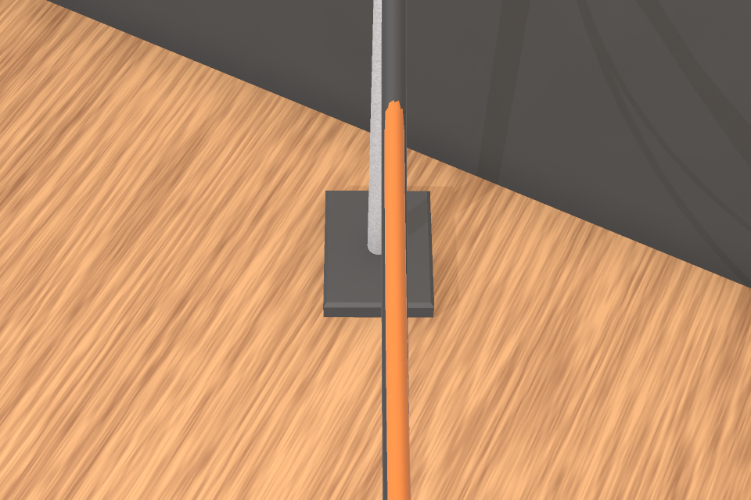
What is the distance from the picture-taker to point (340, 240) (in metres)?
0.697

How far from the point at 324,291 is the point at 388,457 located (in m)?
0.300

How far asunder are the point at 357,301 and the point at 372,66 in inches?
6.24

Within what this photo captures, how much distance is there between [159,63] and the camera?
78.5 cm

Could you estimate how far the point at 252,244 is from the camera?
71.2 centimetres

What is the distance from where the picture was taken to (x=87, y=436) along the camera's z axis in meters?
0.645

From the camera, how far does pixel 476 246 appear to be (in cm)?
71.4

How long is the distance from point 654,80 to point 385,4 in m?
0.211

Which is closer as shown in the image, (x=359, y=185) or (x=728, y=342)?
(x=728, y=342)

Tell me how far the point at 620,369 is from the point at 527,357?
51 mm

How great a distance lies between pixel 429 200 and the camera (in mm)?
715

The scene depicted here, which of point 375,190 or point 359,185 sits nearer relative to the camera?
point 375,190

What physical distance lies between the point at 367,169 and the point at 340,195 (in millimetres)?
37

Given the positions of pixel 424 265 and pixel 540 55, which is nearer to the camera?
pixel 540 55

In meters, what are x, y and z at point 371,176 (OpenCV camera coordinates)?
(-0.002, -0.038, 0.634)

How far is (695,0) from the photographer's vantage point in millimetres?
559

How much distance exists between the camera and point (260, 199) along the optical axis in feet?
2.393

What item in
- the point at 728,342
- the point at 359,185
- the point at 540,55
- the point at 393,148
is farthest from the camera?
the point at 359,185

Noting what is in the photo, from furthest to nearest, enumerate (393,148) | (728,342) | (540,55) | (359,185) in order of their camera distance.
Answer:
1. (359,185)
2. (728,342)
3. (540,55)
4. (393,148)

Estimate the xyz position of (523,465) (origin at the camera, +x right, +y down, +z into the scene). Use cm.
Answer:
(7.7, 11.2, 64.1)

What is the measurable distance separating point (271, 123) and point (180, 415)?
0.203 m

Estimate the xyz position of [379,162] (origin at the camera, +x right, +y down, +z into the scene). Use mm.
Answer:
(2, -44, 620)

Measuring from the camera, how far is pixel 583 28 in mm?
606
